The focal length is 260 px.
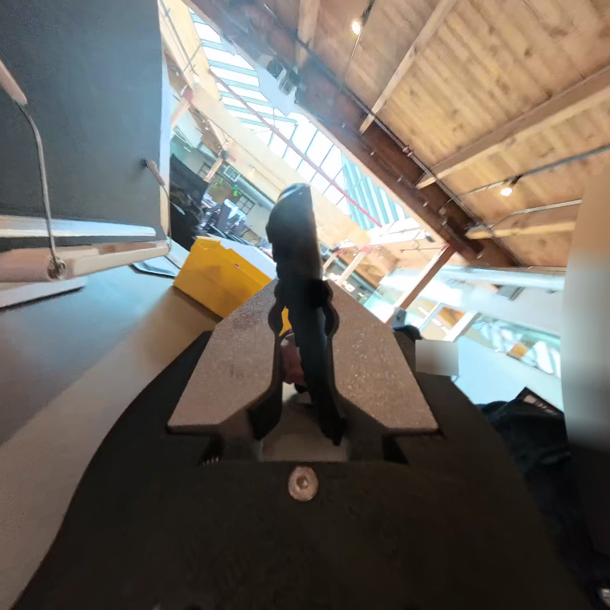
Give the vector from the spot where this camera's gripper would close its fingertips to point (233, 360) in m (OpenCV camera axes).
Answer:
(-0.023, 0.032, -0.071)

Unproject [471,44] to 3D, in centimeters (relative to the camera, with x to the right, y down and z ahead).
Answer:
(150.0, -235.2, 231.2)

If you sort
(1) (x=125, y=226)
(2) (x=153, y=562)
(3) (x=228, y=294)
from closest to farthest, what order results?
(2) (x=153, y=562) < (1) (x=125, y=226) < (3) (x=228, y=294)

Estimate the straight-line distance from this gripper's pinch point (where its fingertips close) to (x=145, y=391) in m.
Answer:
0.100

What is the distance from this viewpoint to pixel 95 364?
21.6cm

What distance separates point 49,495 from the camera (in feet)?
0.427

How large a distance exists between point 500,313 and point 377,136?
3.623 meters

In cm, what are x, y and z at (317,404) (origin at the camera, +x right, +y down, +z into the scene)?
(0.7, 5.9, 15.2)

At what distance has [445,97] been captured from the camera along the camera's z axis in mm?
2894

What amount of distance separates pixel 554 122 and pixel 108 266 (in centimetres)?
330.6

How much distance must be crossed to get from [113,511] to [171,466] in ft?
0.036

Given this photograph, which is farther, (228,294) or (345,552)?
(228,294)

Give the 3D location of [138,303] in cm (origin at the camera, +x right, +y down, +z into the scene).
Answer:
(-22.4, -0.1, 34.5)

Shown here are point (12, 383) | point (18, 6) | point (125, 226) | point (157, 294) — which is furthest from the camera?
point (157, 294)

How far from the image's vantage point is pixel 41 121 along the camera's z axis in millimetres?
133

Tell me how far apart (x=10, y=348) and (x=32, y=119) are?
5.95 inches

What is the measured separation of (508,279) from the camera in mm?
3642

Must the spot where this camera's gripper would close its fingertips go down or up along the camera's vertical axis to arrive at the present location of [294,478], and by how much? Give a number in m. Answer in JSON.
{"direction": "down", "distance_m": 0.050}

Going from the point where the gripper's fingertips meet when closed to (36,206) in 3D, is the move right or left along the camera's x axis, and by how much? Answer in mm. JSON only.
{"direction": "left", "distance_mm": 140}

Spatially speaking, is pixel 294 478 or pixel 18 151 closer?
pixel 294 478

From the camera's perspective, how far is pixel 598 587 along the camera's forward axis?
0.235 m

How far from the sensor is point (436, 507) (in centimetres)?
4.7

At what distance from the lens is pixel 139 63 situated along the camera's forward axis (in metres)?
0.239

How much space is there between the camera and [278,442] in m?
0.291

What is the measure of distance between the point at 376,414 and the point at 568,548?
1.265 feet

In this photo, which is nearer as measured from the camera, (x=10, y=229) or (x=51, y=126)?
(x=10, y=229)

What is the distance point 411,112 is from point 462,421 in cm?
442.5
